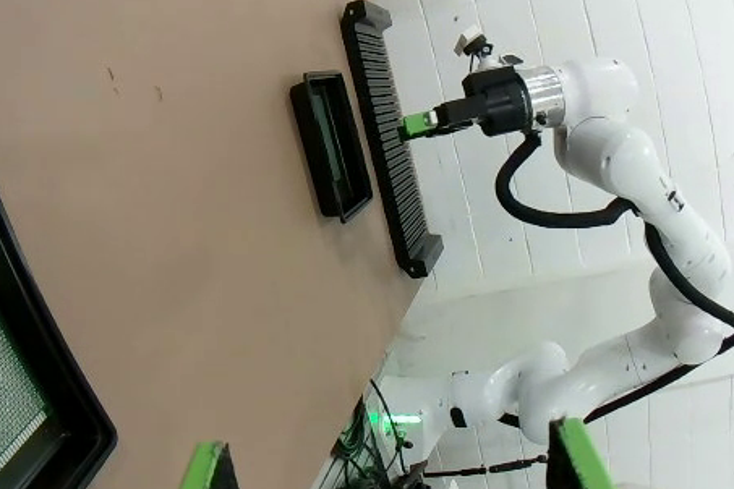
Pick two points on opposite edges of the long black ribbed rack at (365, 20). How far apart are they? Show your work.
Physical span: about 47.6 cm
Edge pixels: (360, 0), (424, 276)
Span in the image = sqrt((424 - 360)^2 + (276 - 0)^2) = 283 px
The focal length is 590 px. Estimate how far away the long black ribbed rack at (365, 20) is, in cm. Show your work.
Distance from the camera = focal length * physical span / span in the image = 590 * 47.6 / 283 = 99.2 cm
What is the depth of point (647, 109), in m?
1.963
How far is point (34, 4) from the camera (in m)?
0.299
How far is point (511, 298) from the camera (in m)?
2.186
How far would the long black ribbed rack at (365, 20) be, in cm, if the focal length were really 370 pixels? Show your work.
Distance from the camera = focal length * physical span / span in the image = 370 * 47.6 / 283 = 62.2 cm
